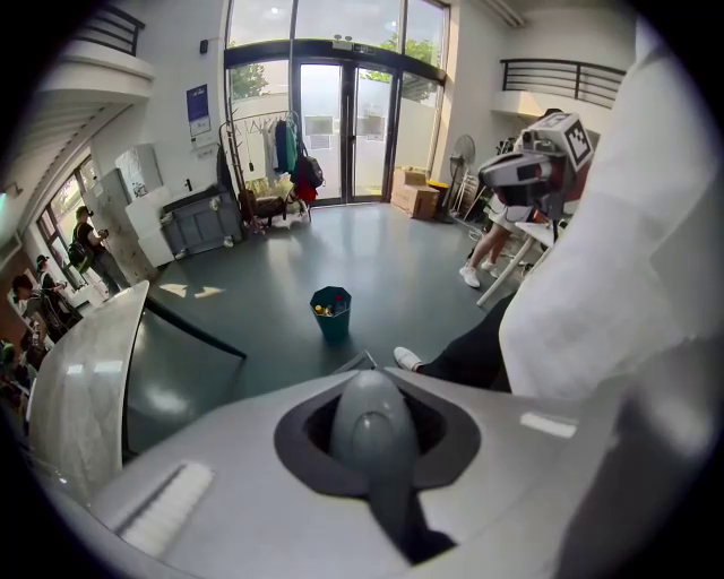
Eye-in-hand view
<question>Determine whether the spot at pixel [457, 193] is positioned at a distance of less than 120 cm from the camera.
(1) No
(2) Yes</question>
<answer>(1) No</answer>
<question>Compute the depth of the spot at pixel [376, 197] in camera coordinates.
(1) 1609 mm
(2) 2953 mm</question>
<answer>(2) 2953 mm</answer>
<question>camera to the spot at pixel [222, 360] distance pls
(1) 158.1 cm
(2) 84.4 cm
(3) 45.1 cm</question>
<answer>(2) 84.4 cm</answer>
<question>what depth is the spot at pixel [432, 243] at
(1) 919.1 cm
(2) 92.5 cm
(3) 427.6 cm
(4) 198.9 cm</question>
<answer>(4) 198.9 cm</answer>
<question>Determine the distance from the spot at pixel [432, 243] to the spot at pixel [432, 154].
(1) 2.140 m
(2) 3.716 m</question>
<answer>(1) 2.140 m</answer>
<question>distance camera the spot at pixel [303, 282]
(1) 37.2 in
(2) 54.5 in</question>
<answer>(2) 54.5 in</answer>
